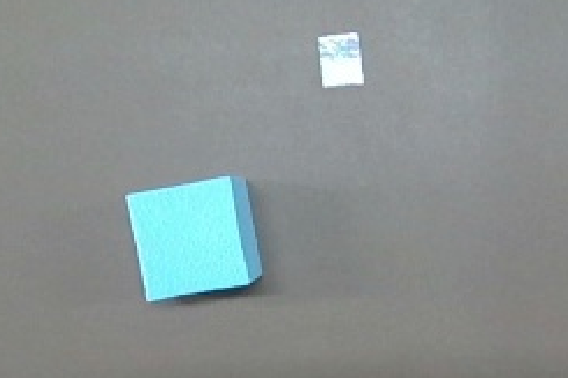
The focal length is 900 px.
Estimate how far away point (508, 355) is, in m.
0.55
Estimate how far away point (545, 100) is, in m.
0.52
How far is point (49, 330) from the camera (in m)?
0.56
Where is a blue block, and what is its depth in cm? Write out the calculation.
Position in the image: (195, 230)
Endpoints: (137, 248), (253, 227)
Size in the image = sqrt((253 - 137)**2 + (248 - 227)**2) = 118 px
True size ~ 6.5 cm
Depth = focal length * true size / size in the image = 900 * 6.5 / 118 = 49.6 cm
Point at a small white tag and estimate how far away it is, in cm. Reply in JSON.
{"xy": [339, 56], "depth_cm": 52.6}
